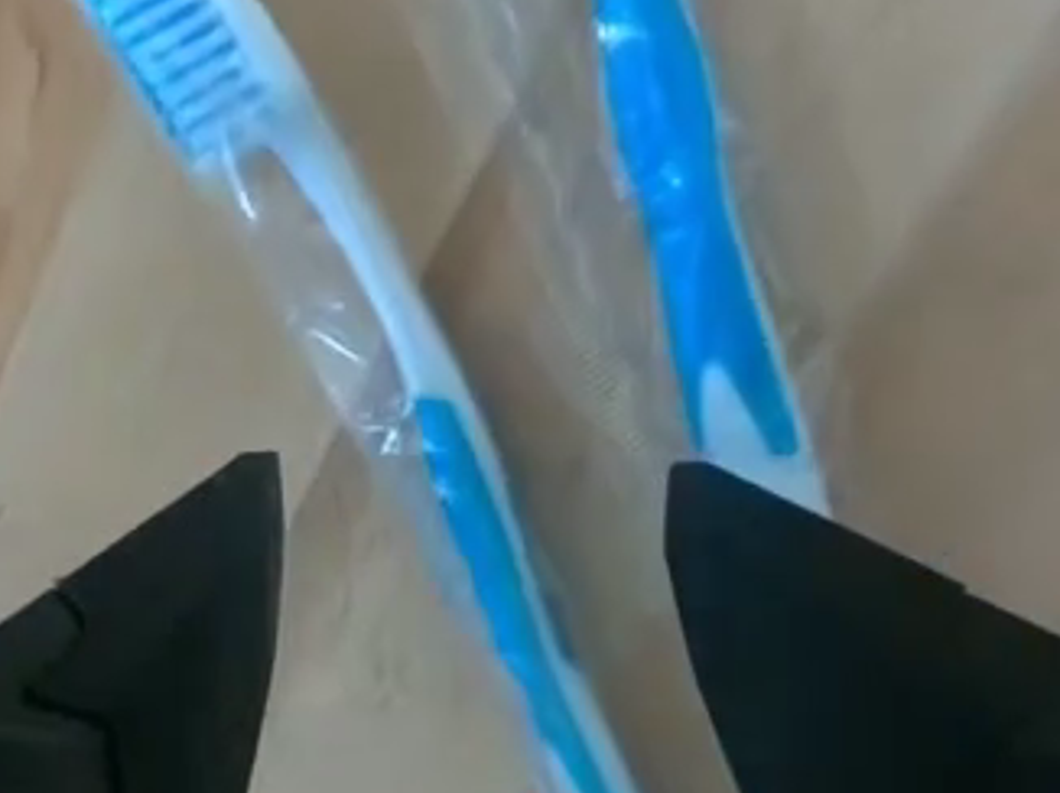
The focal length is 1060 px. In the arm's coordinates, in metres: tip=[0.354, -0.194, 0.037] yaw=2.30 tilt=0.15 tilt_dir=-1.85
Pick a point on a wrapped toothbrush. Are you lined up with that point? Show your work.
Wrapped toothbrush: pixel (320, 339)
Spot straight below the gripper: (476, 443)
Offset right in the picture ≈ -0.020 m
Offset up in the picture ≈ 0.011 m
Picture right, in the arm's axes = (cos(yaw), sin(yaw)) = (cos(2.30), sin(2.30)) = (-0.666, 0.746)
Picture up, in the arm's axes = (-sin(yaw), cos(yaw)) = (-0.746, -0.666)
Move = offset right × picture right + offset up × picture up = -0.020 × (-0.666, 0.746) + 0.011 × (-0.746, -0.666) = (0.005, -0.022) m
New position = tip + move = (0.354, -0.194) + (0.005, -0.022) = (0.359, -0.216) m
Distance to move = √(0.005² + (-0.022)²) = 0.023 m
Lined up (within 0.02 m)? 0.023 ≥ 0.02, so no
